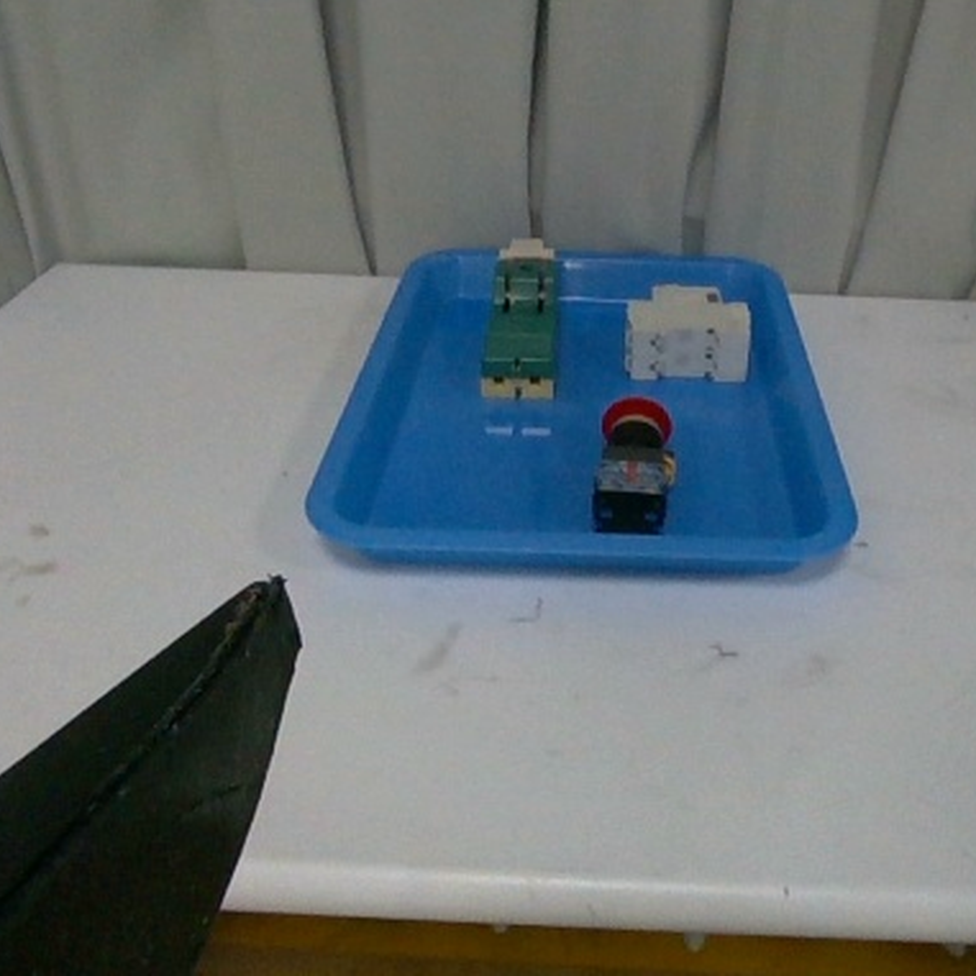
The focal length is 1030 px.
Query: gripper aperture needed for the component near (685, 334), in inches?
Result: 2.9 inches
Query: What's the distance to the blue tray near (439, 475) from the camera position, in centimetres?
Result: 55.0 centimetres
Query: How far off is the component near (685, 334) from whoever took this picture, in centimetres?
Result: 62.5 centimetres
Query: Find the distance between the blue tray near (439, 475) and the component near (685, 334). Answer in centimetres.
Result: 17.6 centimetres
